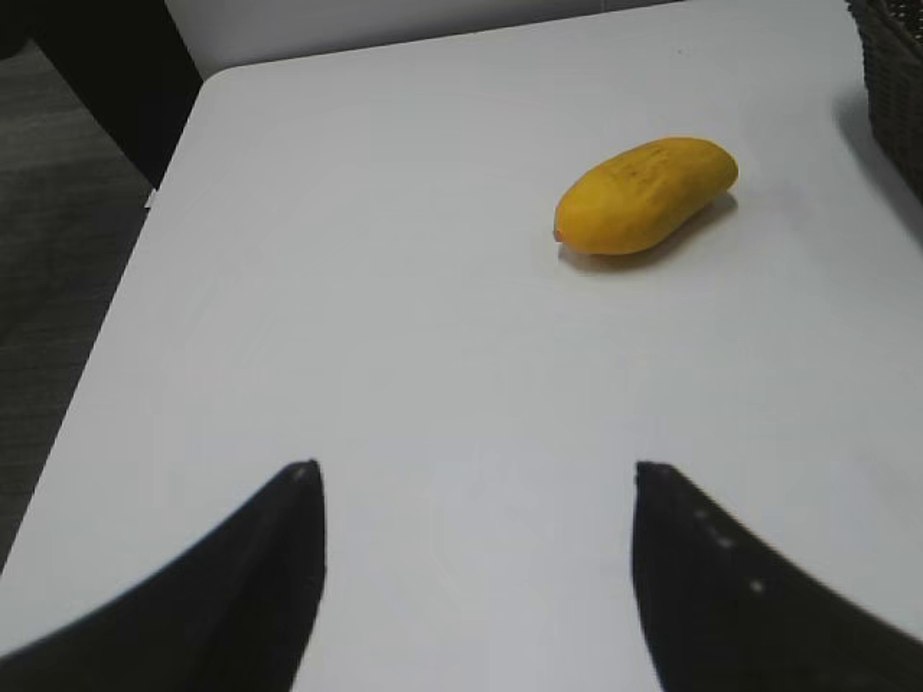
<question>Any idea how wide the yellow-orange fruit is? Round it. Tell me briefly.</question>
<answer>It's about 0.06 m across.</answer>
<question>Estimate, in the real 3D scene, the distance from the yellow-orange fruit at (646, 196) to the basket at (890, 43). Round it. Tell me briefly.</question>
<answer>Looks like 0.15 m.</answer>
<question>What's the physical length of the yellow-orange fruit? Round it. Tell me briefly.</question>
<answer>I'd say 0.12 m.</answer>
